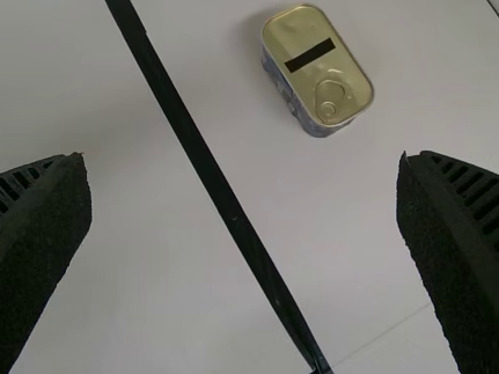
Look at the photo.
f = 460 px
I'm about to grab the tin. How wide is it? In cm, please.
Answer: 6
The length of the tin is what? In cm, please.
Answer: 10
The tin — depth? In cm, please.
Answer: 35
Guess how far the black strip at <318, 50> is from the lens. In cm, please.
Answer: 36
